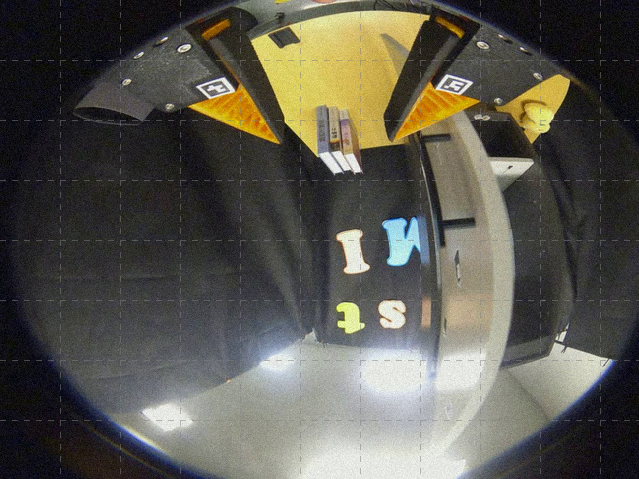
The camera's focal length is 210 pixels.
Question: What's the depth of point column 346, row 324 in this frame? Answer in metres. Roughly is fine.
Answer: 1.3 m

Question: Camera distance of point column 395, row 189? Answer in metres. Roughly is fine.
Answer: 1.2 m

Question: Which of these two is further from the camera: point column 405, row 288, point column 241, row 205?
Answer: point column 405, row 288

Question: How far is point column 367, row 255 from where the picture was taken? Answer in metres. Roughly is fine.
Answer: 1.3 m

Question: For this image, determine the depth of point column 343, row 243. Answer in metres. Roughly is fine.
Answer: 1.3 m

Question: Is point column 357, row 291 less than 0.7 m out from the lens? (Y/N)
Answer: N

